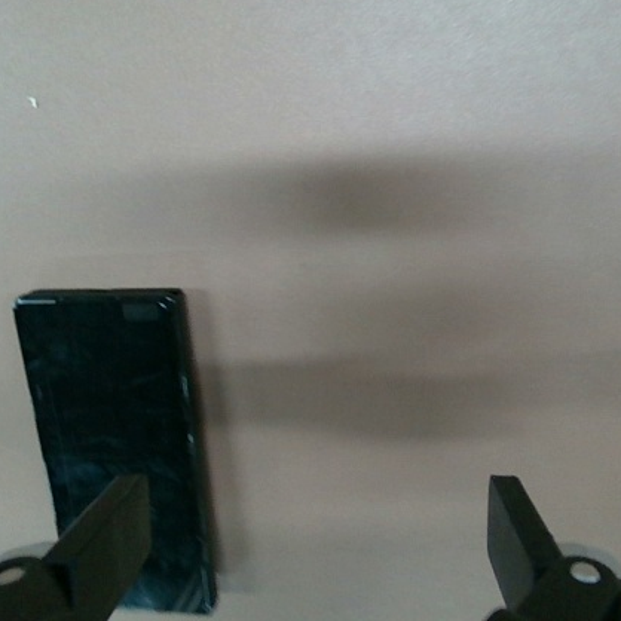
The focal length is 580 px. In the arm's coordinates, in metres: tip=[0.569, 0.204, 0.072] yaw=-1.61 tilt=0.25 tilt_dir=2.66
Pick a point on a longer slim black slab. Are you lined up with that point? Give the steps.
Longer slim black slab: at (113, 436)
Where the gripper would land: (350, 361)
Offset right in the image: about -0.103 m
Offset up in the image: about -0.032 m
Image right, in the arm's axes = (cos(yaw), sin(yaw)) = (cos(-1.61), sin(-1.61)) = (-0.039, -0.999)
Image up, in the arm's axes = (-sin(yaw), cos(yaw)) = (0.999, -0.039)
Move = offset right * image right + offset up * image up = -0.103 * (-0.039, -0.999) + (-0.032) * (0.999, -0.039) = (-0.028, 0.104) m
Goal = tip + move = (0.569, 0.204) + (-0.028, 0.104) = (0.541, 0.308) m
Distance to move = sqrt((-0.028)^2 + 0.104^2) = 0.108 m
Lined up (within 0.02 m)? 0.108 >= 0.02, so no
